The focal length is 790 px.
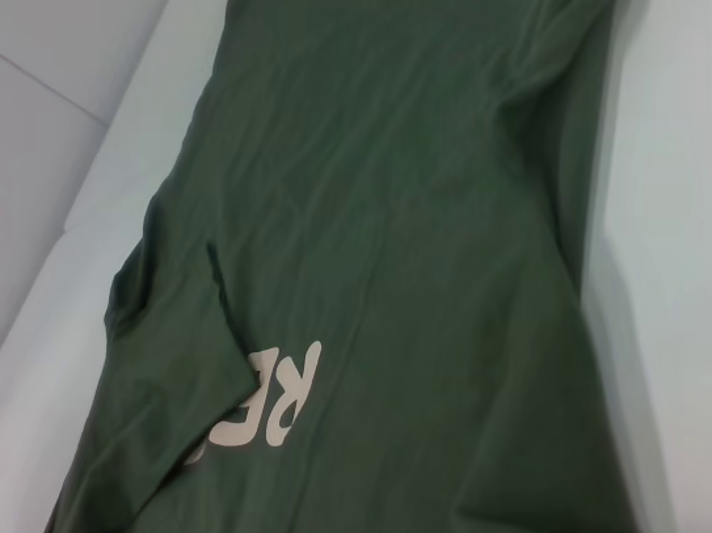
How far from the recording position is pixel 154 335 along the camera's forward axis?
1.728 ft

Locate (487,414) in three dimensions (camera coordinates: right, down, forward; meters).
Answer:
(0.044, 0.050, 0.268)

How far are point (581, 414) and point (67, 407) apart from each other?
1.608ft

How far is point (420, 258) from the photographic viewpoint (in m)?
0.344

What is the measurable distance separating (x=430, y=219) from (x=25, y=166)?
2.631 feet

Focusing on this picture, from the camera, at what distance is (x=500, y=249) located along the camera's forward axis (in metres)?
0.306

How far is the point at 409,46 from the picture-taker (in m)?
0.465

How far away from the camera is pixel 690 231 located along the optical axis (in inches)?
9.90

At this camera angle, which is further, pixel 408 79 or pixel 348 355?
pixel 408 79

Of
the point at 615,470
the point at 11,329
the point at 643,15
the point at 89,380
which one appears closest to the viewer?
the point at 615,470

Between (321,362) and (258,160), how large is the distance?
234mm

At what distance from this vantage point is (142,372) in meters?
0.499

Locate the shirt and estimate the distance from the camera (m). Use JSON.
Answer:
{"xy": [426, 180], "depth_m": 0.374}

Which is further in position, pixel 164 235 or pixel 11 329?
pixel 11 329

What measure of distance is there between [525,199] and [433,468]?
109 mm

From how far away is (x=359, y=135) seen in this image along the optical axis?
1.494 ft

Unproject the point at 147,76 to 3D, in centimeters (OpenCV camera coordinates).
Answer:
(-27.2, -24.8, 104.0)

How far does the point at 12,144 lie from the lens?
1.006m
